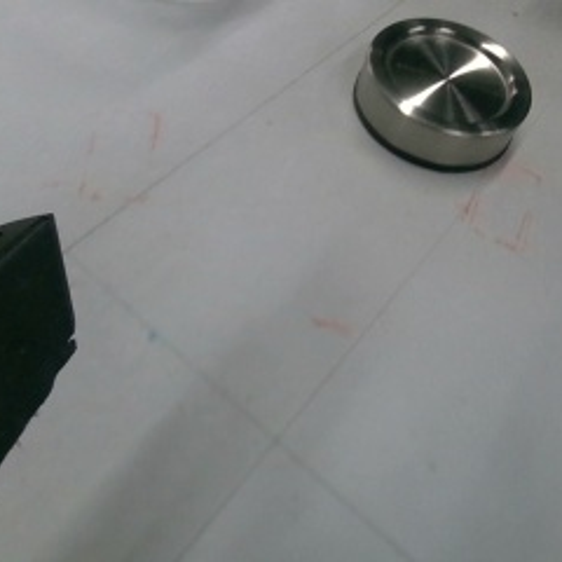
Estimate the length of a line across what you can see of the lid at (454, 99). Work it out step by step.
Actual size ~ 6.8 cm
Endpoints: (363, 63), (519, 125)
Size in pixels = sqrt((519 - 363)**2 + (125 - 63)**2) = 168 px
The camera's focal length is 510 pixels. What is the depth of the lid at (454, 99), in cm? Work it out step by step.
Distance from the camera = focal length * actual size / size in pixels = 510 * 6.8 / 168 = 20.6 cm
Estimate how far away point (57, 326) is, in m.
0.080
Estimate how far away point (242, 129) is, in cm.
20.5
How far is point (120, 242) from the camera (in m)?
0.173
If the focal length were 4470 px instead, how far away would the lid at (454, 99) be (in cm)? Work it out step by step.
Distance from the camera = focal length * actual size / size in pixels = 4470 * 6.8 / 168 = 180.9 cm
